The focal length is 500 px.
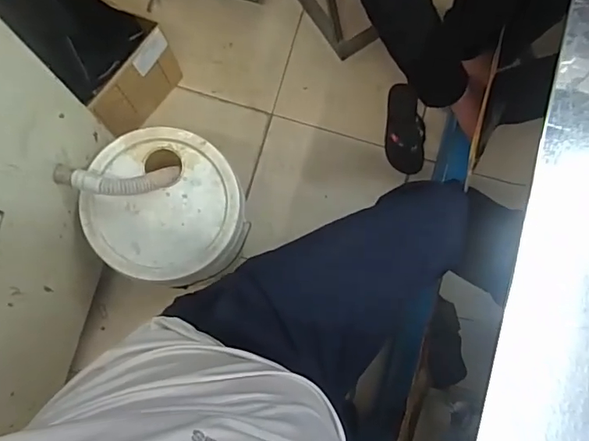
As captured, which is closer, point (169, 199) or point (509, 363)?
point (509, 363)

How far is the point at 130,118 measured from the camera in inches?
50.84

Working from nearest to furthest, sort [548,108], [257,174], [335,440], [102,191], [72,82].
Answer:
[335,440]
[548,108]
[102,191]
[72,82]
[257,174]

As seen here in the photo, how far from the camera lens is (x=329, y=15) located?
1392 millimetres

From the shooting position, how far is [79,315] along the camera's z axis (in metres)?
1.110

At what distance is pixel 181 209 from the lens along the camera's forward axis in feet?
3.273

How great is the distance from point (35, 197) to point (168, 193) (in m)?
0.228

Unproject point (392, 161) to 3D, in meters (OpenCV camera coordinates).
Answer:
(0.263, -0.151, 1.338)

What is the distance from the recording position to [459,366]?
585mm

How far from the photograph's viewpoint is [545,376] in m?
0.581

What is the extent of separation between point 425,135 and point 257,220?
501 millimetres

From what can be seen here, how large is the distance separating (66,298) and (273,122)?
677 millimetres

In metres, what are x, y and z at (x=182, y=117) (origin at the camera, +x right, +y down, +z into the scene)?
(-0.295, -0.269, 1.409)

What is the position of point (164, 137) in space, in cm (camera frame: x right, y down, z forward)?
(-25.1, -15.6, 102.1)

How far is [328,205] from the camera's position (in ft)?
4.396

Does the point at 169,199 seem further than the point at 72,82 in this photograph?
No

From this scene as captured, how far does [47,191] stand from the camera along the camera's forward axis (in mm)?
912

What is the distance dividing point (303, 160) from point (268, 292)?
0.816 m

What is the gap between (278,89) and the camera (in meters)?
1.393

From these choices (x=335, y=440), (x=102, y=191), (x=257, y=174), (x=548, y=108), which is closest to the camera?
(x=335, y=440)

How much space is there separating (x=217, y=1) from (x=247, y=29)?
0.397ft

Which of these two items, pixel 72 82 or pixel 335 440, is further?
pixel 72 82

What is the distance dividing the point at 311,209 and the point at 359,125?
10.10 inches
